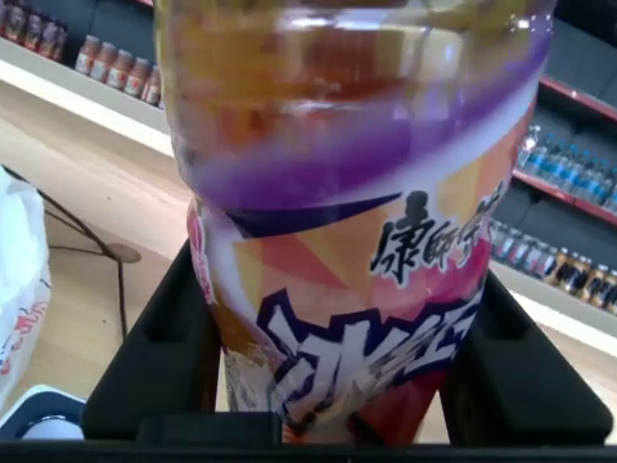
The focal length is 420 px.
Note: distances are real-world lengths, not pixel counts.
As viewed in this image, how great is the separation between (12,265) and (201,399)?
0.306 m

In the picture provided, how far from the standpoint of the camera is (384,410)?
8.4 centimetres

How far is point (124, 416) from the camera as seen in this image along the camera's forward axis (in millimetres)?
63

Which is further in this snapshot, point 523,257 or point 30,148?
point 523,257

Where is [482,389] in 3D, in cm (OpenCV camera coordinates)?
(3.0, 2.7, 7.4)

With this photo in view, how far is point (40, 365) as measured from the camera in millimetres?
316

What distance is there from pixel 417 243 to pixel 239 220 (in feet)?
0.089

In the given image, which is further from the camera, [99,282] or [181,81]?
[99,282]

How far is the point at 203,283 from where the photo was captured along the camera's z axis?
0.081 meters

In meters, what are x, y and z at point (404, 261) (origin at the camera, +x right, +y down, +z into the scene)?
(0.015, 0.005, 0.065)

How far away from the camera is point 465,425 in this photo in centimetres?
8.1

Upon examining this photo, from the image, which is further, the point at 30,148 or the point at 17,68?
the point at 30,148

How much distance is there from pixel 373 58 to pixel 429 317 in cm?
4.3

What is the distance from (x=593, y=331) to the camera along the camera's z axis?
455mm

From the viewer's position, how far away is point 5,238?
1.013 feet

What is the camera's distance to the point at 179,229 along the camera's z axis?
549 mm

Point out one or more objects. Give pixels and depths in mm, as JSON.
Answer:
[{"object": "bottle", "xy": [356, 193], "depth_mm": 58}]
